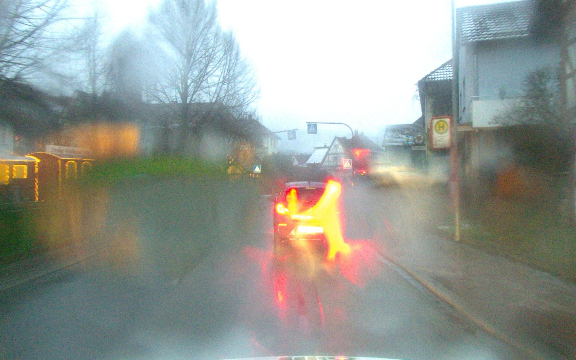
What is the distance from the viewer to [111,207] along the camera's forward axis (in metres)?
12.7

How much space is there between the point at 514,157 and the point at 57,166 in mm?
18064

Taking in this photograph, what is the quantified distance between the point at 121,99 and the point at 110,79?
1294mm

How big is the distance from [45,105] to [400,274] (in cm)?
939

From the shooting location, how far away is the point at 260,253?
10.1 m

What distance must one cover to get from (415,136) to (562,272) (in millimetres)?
28262

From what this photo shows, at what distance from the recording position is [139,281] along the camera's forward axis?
718 cm

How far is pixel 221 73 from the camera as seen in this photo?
24505mm

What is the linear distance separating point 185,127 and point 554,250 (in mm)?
21047

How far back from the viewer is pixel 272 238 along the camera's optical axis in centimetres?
997

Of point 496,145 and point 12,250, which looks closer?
point 12,250

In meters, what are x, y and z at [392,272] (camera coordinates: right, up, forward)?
(1.70, -1.55, 8.26)

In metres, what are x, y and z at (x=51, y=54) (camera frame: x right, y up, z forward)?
(-5.93, 2.87, 11.90)

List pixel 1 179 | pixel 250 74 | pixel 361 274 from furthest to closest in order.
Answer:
pixel 250 74 → pixel 1 179 → pixel 361 274

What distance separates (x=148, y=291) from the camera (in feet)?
22.2

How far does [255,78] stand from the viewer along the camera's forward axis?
91.2 ft

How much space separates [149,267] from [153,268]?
0.19 metres

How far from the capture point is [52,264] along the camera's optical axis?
8663 mm

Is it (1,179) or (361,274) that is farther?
(1,179)

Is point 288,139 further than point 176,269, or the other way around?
point 288,139

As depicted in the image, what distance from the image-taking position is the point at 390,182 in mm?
24970

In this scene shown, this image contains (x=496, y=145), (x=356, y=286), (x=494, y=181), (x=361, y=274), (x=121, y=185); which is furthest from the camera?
(x=121, y=185)

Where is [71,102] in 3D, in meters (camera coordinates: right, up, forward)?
(-5.86, 1.88, 12.84)
